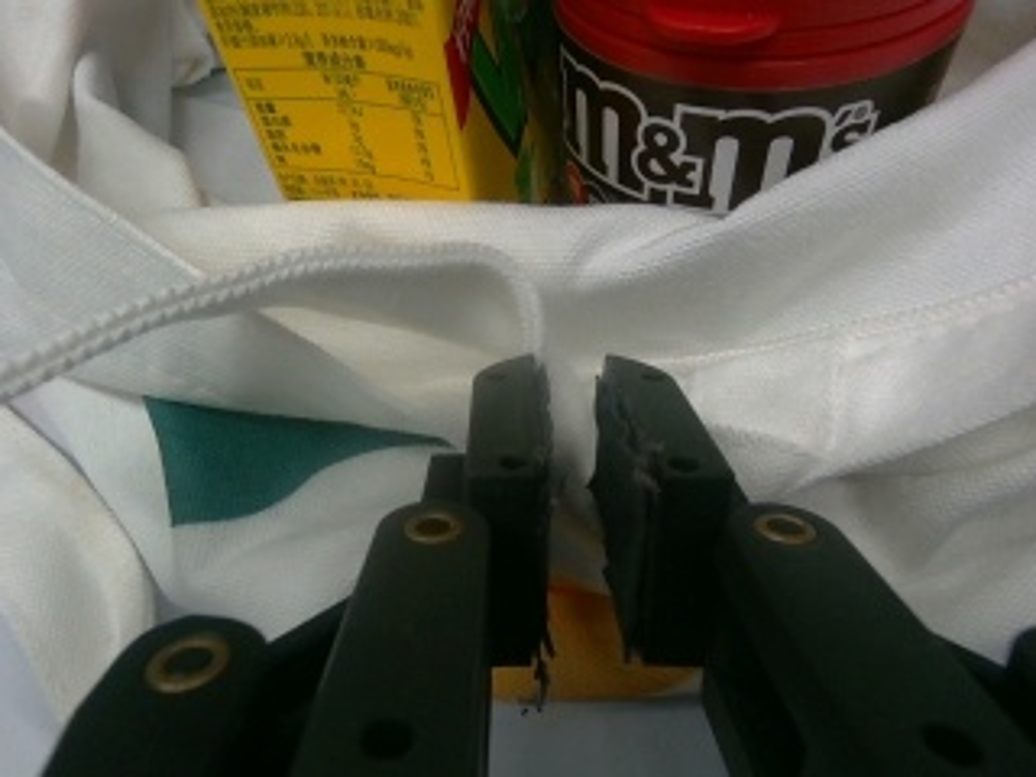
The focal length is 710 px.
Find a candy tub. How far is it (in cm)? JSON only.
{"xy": [755, 111], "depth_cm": 10.1}
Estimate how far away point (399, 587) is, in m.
0.061
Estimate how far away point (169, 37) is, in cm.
21.2
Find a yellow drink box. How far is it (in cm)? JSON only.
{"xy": [348, 98], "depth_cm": 11.2}
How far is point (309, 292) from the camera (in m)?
0.093
